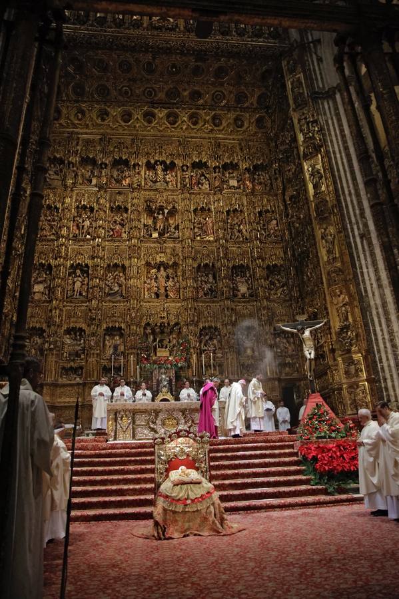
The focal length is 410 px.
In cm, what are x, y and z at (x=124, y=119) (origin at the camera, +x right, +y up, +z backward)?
(-353, 854, -1961)

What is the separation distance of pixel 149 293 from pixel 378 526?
12927 mm

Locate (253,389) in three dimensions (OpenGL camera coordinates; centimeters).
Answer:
(169, -282, -1294)

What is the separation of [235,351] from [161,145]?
34.1 ft

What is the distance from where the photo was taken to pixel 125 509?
7289mm

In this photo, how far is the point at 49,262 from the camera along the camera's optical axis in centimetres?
1672

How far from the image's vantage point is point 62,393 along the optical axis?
14961 mm

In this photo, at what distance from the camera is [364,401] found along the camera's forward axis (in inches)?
459

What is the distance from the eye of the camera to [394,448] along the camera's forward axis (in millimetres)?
6020

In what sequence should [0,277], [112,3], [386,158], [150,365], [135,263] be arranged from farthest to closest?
[135,263]
[150,365]
[386,158]
[112,3]
[0,277]

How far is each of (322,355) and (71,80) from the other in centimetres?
1602

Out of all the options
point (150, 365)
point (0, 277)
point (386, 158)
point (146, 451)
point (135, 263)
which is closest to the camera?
point (0, 277)

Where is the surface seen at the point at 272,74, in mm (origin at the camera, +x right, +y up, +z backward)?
(3327, 10303, -18969)

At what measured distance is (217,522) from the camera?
217 inches

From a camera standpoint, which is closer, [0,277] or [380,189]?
[0,277]

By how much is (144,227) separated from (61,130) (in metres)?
5.97

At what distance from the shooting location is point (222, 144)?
19.9 m

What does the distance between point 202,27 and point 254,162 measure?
51.8ft

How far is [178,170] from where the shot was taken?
19188 mm

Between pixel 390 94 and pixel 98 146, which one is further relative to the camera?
pixel 98 146

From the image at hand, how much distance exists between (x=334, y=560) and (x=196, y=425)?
3842 millimetres

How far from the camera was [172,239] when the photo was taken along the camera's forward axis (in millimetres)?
18016

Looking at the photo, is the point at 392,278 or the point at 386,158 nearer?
the point at 392,278
